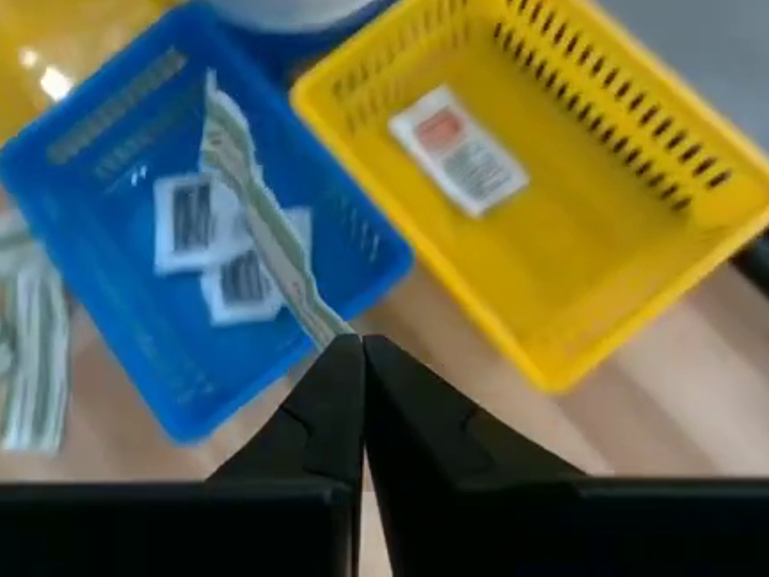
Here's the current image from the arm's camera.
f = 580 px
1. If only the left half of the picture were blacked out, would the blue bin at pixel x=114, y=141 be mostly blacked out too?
yes
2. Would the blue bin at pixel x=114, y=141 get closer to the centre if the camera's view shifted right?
no
